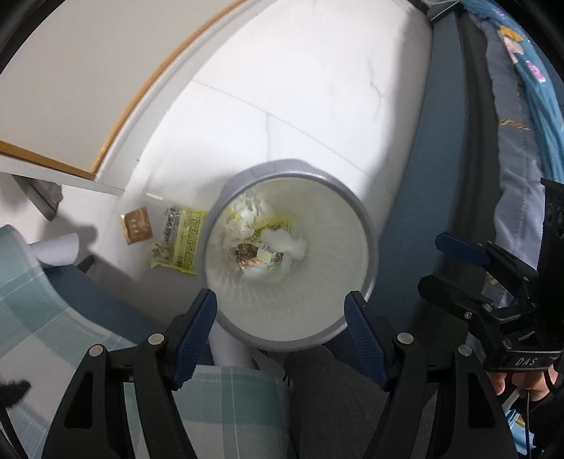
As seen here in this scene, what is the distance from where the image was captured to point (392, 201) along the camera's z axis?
51.4 centimetres

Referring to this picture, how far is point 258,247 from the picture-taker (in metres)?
0.386

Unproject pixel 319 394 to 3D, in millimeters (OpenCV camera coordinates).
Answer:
(40, 167, 181)

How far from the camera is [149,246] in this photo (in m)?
0.389

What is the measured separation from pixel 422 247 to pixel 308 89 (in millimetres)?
428

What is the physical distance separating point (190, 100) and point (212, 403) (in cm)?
52.0

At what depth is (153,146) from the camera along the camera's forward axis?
386 mm

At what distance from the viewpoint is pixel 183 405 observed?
133 millimetres

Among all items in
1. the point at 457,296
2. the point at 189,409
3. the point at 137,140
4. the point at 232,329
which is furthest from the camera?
the point at 137,140

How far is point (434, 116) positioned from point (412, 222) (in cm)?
31.3

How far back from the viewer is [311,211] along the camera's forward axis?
0.327 metres

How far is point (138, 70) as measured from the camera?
0.214 meters

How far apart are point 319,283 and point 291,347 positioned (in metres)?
0.125

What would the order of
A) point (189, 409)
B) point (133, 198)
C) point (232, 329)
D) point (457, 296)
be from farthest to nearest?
point (133, 198), point (232, 329), point (189, 409), point (457, 296)

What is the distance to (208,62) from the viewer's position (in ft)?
1.323

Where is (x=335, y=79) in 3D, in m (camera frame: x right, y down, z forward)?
(0.138, -0.388, 0.474)

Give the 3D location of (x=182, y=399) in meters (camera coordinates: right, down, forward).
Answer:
(-0.087, 0.148, 0.140)

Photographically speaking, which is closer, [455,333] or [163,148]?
[455,333]

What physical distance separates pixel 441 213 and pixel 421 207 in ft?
0.213

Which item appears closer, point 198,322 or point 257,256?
point 198,322

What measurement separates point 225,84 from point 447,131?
0.519m

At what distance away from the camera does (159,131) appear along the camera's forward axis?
38.9 cm

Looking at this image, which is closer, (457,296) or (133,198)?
(457,296)
